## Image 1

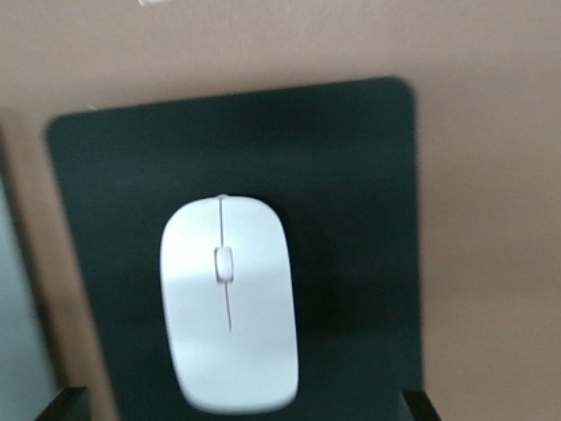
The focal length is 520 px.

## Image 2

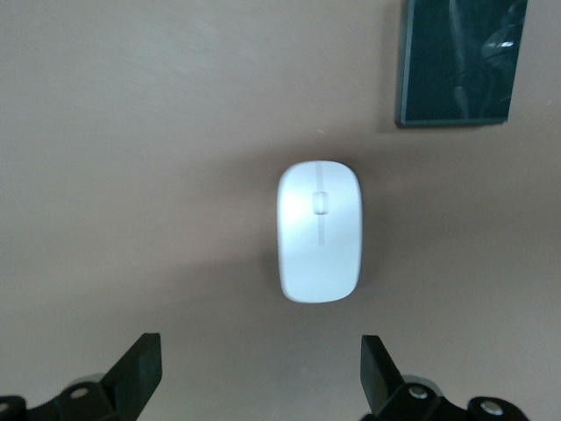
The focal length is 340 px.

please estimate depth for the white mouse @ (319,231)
24.8cm

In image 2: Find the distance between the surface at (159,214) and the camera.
27.4cm

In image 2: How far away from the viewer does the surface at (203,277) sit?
29.7cm

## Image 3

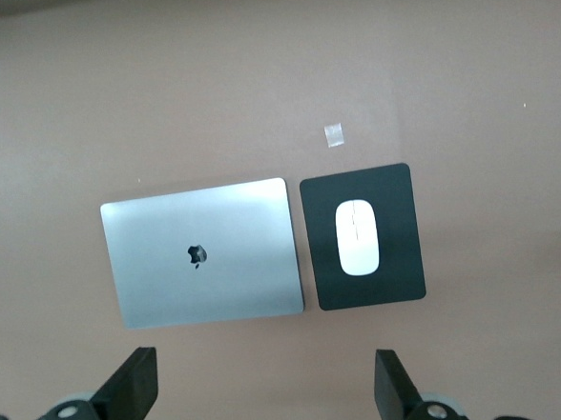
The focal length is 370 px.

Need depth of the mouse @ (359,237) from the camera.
55.7cm

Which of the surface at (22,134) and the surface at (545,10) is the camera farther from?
the surface at (22,134)

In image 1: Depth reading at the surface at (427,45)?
21.8cm

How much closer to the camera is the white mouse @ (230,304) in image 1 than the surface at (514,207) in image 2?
4.2cm

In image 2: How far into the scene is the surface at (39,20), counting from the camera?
22.2cm

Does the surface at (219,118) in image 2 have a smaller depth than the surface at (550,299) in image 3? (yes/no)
yes

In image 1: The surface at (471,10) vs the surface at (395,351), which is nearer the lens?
the surface at (471,10)

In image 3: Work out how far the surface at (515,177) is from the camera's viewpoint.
51.7cm

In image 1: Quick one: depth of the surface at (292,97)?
22.4cm

